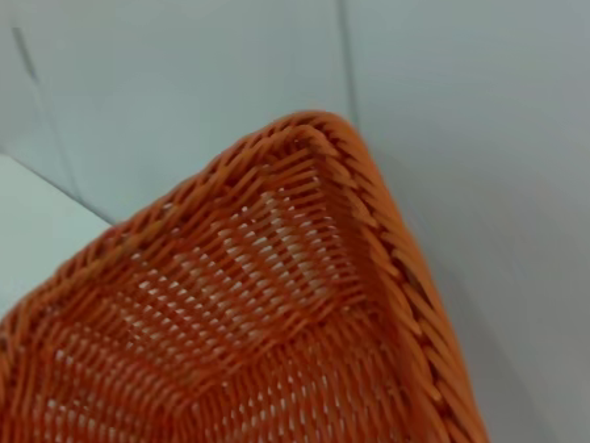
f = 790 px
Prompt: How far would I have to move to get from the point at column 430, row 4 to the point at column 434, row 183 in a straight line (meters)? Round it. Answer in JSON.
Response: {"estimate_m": 0.08}

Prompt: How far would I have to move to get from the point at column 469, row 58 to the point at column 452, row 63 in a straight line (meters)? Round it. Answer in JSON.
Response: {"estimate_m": 0.01}

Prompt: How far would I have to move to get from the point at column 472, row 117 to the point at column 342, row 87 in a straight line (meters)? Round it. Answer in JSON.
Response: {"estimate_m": 0.07}

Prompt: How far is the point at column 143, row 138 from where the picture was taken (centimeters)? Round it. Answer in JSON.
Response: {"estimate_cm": 57}

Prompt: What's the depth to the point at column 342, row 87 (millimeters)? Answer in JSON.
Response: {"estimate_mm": 365}

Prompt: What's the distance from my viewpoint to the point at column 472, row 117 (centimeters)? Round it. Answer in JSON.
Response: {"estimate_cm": 31}

